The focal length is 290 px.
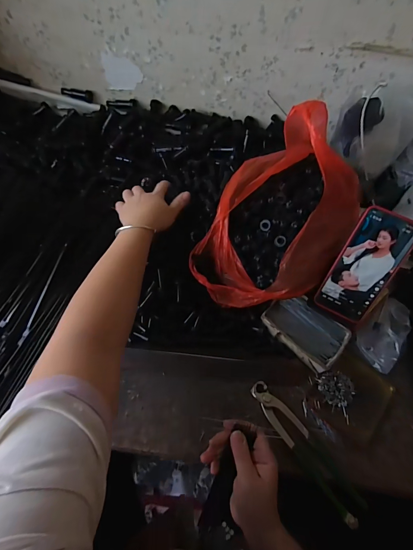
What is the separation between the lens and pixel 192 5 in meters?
0.504

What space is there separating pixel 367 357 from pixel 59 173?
2.141ft

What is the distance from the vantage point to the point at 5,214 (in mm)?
473

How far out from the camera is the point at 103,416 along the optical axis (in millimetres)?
253

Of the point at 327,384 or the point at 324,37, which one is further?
the point at 324,37

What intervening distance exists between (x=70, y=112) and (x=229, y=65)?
361 millimetres

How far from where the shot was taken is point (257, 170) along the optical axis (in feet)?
1.608

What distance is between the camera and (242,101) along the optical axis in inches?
25.00

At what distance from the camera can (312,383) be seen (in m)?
0.459

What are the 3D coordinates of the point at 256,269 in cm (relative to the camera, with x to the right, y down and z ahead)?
(8.1, -0.9, 47.4)

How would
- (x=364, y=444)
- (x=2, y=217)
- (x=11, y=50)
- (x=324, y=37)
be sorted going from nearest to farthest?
(x=364, y=444) < (x=2, y=217) < (x=324, y=37) < (x=11, y=50)

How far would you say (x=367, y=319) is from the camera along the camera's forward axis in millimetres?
492

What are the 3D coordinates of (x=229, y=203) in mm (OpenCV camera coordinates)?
(37, -117, 479)

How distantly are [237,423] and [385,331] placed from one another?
295mm

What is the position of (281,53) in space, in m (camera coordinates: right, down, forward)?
(0.142, -0.417, 0.553)

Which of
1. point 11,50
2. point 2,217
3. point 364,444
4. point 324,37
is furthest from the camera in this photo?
point 11,50

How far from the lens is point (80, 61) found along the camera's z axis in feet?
2.002

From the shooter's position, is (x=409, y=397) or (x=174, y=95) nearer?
(x=409, y=397)

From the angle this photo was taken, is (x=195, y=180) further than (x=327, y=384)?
Yes

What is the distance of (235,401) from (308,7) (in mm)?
651

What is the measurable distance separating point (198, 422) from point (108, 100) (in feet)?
2.263

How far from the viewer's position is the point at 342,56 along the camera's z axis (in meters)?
0.544

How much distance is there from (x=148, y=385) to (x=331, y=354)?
28.9cm
